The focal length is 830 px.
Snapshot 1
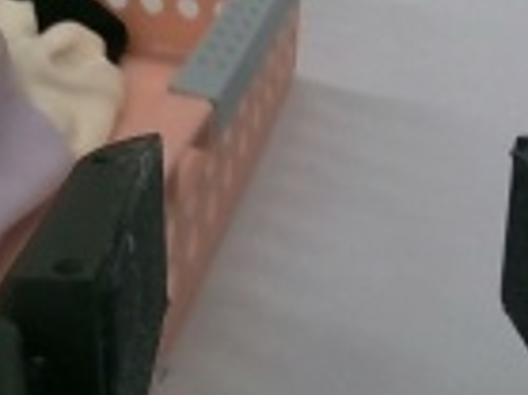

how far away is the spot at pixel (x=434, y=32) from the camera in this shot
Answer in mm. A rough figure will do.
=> ~340 mm
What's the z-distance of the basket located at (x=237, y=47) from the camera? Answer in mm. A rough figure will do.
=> ~180 mm
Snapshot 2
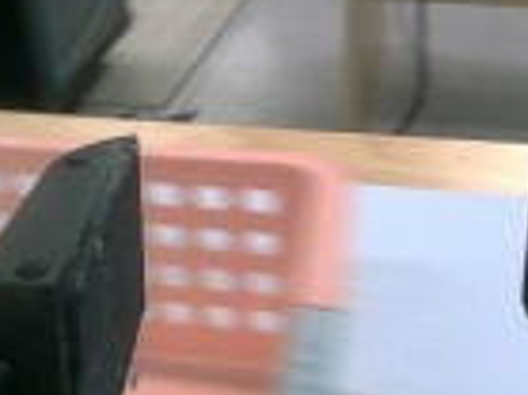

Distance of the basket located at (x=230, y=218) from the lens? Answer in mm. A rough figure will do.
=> ~254 mm
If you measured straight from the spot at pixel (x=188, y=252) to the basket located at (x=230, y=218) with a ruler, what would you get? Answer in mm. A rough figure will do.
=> ~20 mm
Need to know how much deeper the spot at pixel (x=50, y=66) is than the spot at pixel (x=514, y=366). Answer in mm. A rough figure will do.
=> ~1335 mm
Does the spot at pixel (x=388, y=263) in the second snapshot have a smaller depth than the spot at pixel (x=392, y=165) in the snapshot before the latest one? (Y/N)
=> N
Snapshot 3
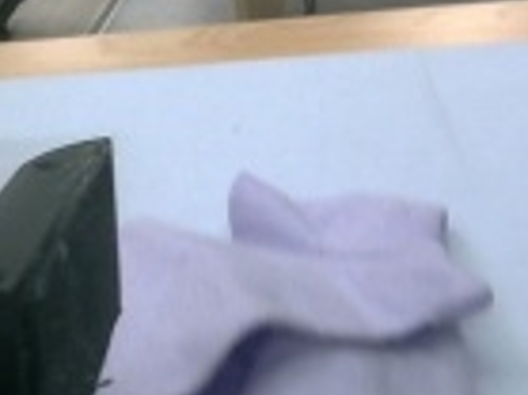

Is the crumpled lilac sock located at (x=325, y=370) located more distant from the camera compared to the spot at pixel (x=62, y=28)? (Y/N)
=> N
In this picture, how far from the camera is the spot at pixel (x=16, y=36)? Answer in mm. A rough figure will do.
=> ~2001 mm
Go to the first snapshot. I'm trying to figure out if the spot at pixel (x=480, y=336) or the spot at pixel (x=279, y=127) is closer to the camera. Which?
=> The spot at pixel (x=480, y=336)
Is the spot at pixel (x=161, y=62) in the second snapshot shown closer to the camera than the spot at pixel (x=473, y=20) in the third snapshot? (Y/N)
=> N
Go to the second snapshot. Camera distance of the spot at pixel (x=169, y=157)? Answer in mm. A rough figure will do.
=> ~248 mm
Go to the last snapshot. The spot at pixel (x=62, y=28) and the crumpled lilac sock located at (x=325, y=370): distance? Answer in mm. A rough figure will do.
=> ~1936 mm
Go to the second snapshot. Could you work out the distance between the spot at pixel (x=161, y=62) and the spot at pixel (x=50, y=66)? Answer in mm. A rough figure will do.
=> ~468 mm
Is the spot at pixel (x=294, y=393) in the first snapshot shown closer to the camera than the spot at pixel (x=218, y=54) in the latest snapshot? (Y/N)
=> Y
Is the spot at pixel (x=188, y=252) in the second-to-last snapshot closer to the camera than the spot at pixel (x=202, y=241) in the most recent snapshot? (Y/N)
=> N
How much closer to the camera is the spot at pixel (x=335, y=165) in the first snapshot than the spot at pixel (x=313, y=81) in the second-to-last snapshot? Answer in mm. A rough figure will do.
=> 1627 mm
